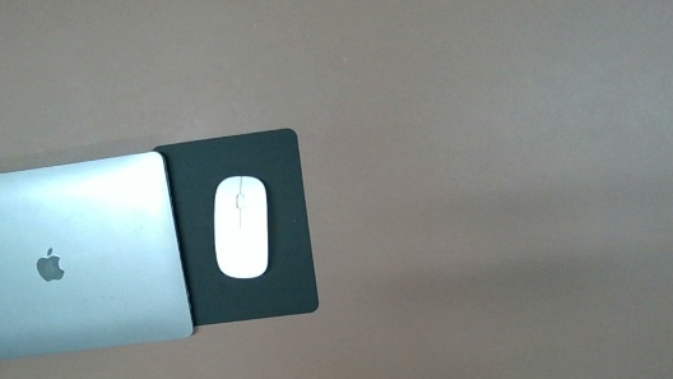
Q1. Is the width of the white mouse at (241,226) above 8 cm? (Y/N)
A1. N

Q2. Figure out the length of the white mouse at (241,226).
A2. roughly 11.1 cm

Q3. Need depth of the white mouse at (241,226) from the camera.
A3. roughly 53.7 cm

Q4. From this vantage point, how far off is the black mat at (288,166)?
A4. roughly 54.5 cm

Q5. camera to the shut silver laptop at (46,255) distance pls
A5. roughly 55.4 cm

